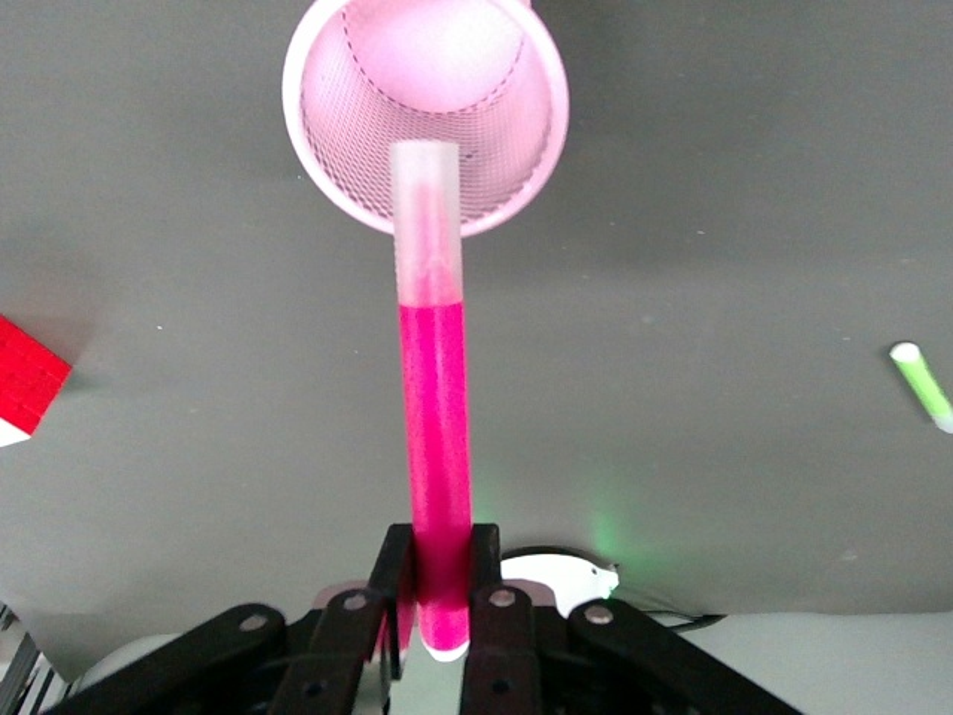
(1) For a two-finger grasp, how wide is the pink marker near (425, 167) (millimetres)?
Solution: Maybe 15 millimeters.
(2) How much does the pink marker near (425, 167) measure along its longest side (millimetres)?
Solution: That's around 128 millimeters.
